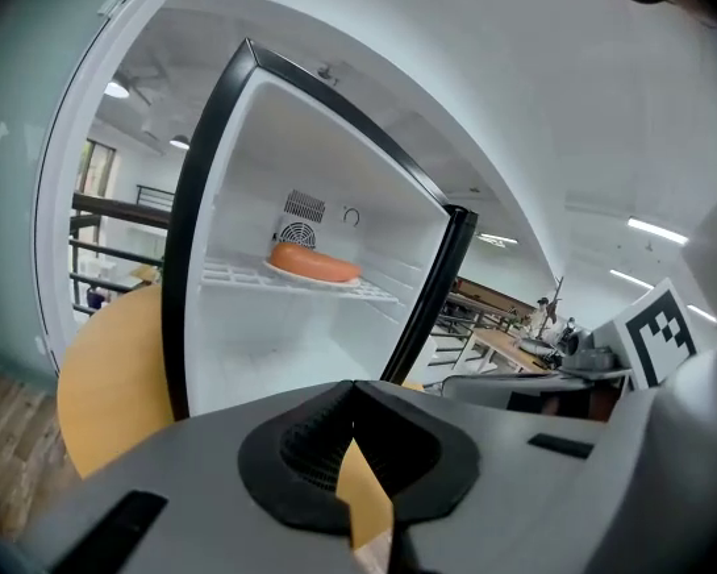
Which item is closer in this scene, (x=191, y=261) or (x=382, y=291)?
(x=191, y=261)

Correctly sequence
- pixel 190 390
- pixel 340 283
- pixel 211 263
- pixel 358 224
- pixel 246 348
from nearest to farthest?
1. pixel 190 390
2. pixel 211 263
3. pixel 340 283
4. pixel 246 348
5. pixel 358 224

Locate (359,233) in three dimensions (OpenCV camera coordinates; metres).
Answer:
(0.004, -0.138, 0.501)

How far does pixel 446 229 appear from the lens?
0.38 m

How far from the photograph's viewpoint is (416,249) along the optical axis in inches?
15.85

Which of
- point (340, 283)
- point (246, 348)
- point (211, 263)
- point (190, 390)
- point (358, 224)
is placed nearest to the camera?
point (190, 390)

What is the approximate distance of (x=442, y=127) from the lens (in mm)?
1158

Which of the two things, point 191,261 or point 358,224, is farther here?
point 358,224

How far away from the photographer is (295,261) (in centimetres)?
26.3

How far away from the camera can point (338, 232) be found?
46.2cm

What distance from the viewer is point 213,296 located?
326 mm

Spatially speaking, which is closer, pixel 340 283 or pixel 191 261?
pixel 191 261

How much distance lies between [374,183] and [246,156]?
0.23 m

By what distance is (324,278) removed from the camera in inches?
11.58

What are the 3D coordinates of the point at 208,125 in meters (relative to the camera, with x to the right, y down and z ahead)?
(-0.112, -0.122, 0.101)

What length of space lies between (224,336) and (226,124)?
0.38 metres

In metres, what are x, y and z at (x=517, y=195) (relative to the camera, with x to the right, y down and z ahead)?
(1.731, -0.981, 1.711)

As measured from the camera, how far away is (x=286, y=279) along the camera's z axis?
10.26 inches

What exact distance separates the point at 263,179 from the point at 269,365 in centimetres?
36.6

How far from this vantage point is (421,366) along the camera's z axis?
1.529ft

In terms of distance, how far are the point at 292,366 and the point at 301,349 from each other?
7.5cm

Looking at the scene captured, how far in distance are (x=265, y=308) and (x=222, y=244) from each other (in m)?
0.16

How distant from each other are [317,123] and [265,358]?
42.3 cm
